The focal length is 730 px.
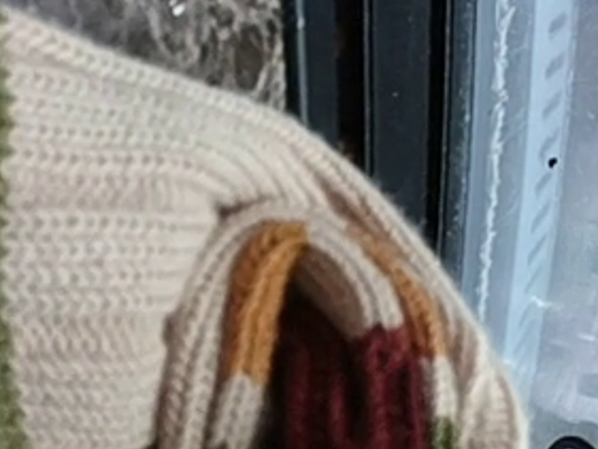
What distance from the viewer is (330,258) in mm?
68

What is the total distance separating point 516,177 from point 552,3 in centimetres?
4.4

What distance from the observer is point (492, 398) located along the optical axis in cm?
6.6

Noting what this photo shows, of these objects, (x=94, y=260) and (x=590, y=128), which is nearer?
(x=94, y=260)

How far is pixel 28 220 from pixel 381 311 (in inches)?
1.26

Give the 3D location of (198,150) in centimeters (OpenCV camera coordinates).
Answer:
(-0.9, -0.7, 6.5)

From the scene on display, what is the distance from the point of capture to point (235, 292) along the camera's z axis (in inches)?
2.54

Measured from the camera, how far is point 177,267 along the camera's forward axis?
0.205ft

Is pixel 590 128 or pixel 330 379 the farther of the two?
pixel 590 128

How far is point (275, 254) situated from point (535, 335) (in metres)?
0.192

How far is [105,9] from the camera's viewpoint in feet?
0.212

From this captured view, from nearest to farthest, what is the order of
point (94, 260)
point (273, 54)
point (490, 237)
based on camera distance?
point (94, 260)
point (273, 54)
point (490, 237)

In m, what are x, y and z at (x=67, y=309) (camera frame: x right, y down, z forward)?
(-0.018, 0.007, 0.054)

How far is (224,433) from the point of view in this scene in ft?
0.199

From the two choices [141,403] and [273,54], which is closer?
[141,403]

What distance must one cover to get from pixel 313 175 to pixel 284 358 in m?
0.020

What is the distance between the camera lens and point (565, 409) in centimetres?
34.3

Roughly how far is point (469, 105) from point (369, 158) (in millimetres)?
35

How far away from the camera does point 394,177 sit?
0.405 ft

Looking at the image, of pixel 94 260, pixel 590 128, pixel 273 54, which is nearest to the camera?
pixel 94 260

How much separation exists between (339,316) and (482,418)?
0.053 feet

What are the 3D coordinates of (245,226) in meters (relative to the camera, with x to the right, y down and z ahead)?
(-0.005, 0.000, 0.068)

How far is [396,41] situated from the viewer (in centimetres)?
11.2
